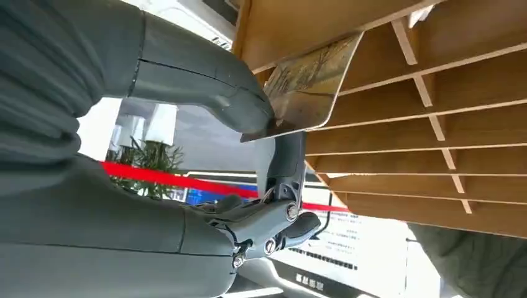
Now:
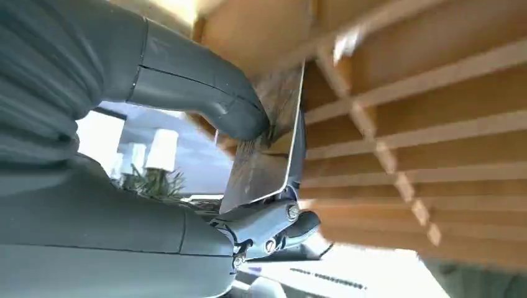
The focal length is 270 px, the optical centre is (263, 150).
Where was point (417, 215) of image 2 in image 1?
[456, 184]
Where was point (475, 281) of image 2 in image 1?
[474, 260]
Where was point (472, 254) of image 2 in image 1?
[509, 224]
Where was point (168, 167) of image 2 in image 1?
[168, 141]
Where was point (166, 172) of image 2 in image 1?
[166, 146]
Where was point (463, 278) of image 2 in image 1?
[462, 256]
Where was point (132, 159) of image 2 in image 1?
[131, 131]
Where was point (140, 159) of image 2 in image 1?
[139, 132]
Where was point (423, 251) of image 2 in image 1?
[453, 221]
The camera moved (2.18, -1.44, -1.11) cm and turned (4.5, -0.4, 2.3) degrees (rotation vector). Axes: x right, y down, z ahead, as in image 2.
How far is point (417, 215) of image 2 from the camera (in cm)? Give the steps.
Same point in image 1: (456, 184)
Lens distortion: small
Without the rotation = (456, 184) rotated by (-4.5, 0.4, -2.3) degrees = (463, 198)
Shift in x = 463 - 417 = 46 px
Pixels from centre = 463 - 263 = 200 px
Depth = (focal length * move right - pixels from centre * move ahead) / shift = (270 * 2.18 - 200 * (-1.11)) / 46 = (588.6 - (-222)) / 46 = 810.6 / 46 = 17.6 cm
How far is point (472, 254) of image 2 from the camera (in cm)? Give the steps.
Same point in image 1: (509, 224)
Lens distortion: small
Without the rotation = (509, 224) rotated by (-4.5, 0.4, -2.3) degrees = (522, 238)
Shift in x = 522 - 472 = 50 px
Pixels from centre = 522 - 263 = 259 px
Depth = (focal length * move right - pixels from centre * move ahead) / shift = (270 * 2.18 - 259 * (-1.11)) / 50 = (588.6 - (-287.49)) / 50 = 876.09 / 50 = 17.5 cm
